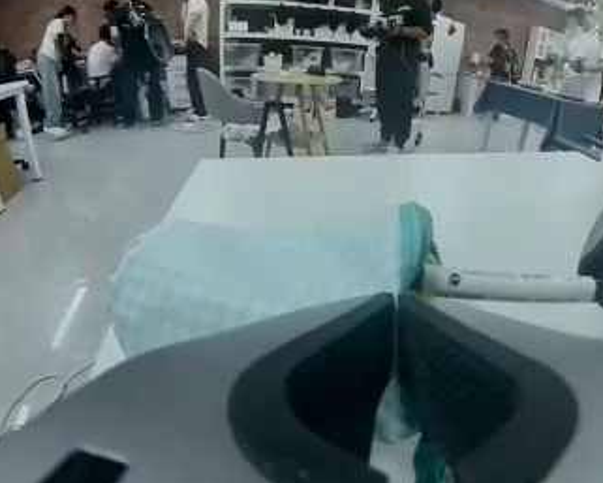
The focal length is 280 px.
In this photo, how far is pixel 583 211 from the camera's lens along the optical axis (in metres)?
0.269

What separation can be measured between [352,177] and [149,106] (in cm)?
360.4

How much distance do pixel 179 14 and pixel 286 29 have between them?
1628 mm

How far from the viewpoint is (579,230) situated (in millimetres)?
243

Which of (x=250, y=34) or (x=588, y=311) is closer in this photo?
(x=588, y=311)

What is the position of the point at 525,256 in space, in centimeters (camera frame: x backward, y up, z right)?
(-23.0, -2.8, 21.5)

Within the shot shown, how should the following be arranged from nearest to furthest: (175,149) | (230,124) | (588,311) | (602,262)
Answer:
(602,262) → (588,311) → (230,124) → (175,149)

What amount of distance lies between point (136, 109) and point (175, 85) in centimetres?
64.0

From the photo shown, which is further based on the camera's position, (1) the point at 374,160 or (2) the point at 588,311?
(1) the point at 374,160

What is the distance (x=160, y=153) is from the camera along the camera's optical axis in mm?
2535

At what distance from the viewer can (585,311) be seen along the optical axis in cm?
16.8

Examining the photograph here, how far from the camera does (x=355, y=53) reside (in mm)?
3169

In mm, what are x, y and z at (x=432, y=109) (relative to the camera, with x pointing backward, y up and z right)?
(-3707, 1995, 1975)

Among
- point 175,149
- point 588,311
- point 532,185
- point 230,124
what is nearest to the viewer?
point 588,311

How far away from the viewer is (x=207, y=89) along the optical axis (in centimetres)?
134.7

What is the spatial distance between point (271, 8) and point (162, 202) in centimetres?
283.9

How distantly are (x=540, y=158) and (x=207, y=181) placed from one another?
1.960 feet

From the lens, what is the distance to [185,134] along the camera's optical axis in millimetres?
2904

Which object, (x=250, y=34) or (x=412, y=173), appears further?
(x=250, y=34)

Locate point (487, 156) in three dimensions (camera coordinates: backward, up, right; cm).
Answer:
(-43.2, 14.5, 34.0)

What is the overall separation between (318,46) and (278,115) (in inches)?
96.87

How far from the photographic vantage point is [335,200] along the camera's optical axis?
33.8 centimetres

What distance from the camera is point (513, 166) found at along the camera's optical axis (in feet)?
1.297
